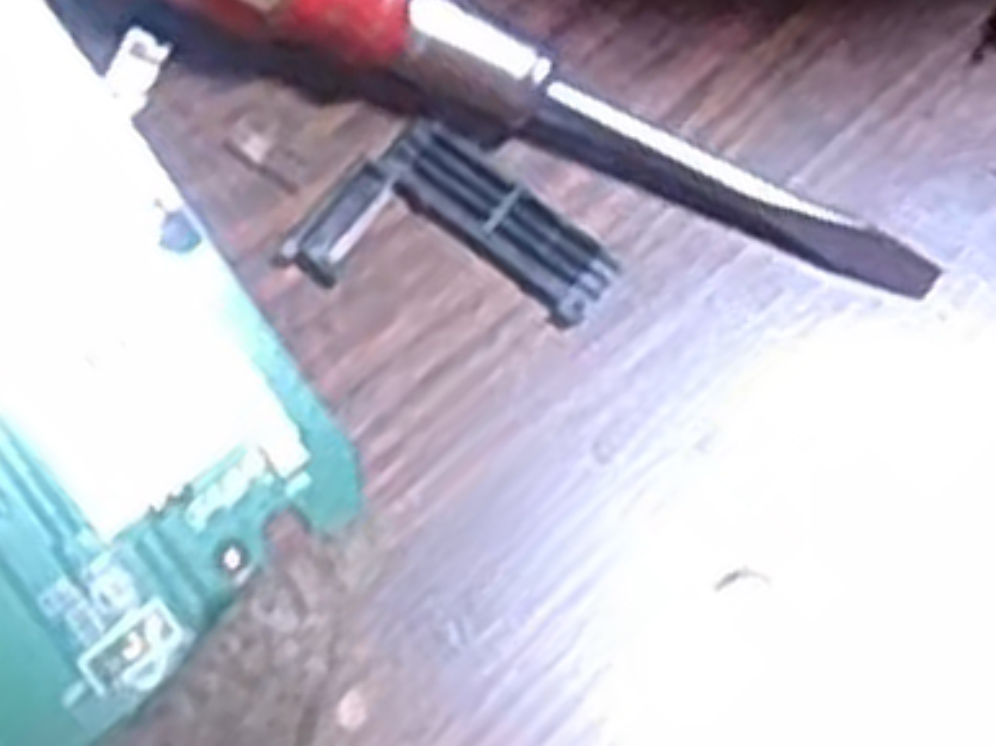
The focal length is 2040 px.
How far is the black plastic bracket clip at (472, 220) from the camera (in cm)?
27.6
